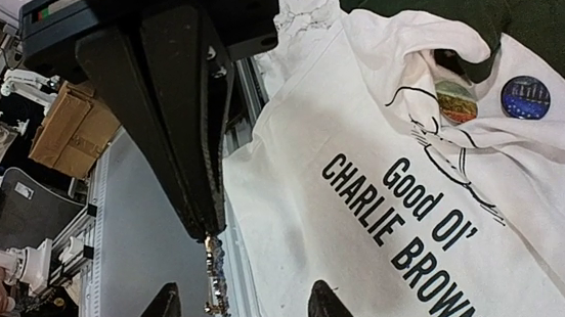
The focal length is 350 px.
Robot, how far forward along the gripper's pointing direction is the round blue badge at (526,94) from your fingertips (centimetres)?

13.6 centimetres.

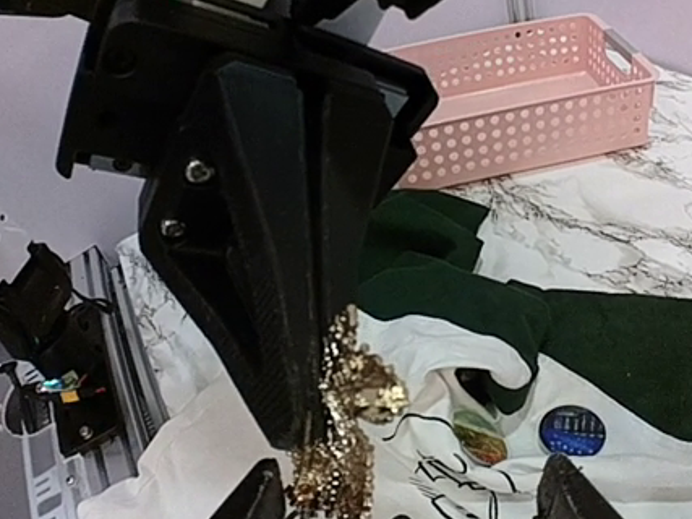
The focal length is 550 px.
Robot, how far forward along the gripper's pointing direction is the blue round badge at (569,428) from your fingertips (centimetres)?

16.9 centimetres.

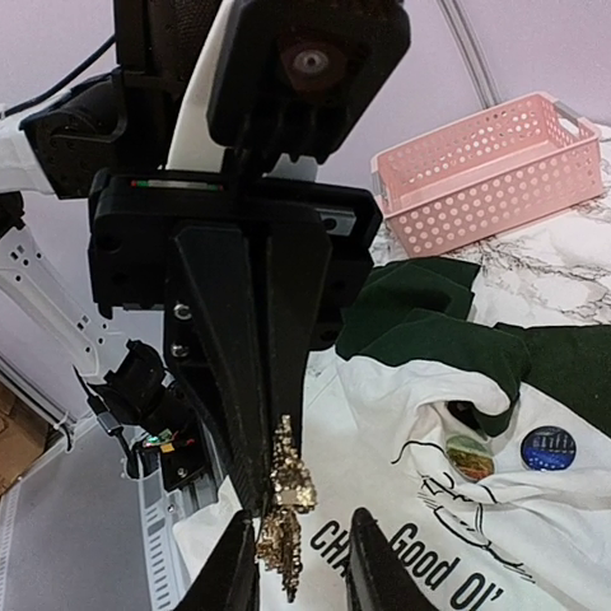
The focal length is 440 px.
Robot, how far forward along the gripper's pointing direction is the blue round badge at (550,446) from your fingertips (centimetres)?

14.2 centimetres.

